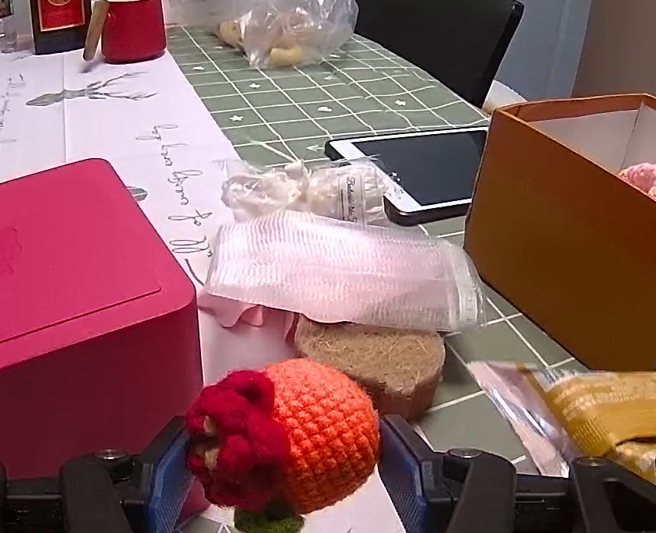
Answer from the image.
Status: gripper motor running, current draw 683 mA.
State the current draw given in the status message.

683 mA

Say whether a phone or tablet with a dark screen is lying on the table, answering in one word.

Yes

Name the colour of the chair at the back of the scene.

Black

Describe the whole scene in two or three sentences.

A gripper holds an orange crocheted ball with a dark red, petal-like part over a cluttered table covered by a green grid-patterned surface and a white sheet with handwriting-style print. Around it are a magenta box, an orange-brown open box, plastic-wrapped items, a brown fibrous block and a device with a dark screen. A black chair stands behind the table.

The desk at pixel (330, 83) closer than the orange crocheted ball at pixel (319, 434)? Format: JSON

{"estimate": false}

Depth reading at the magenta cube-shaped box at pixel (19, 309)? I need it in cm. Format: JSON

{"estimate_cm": 16.4}

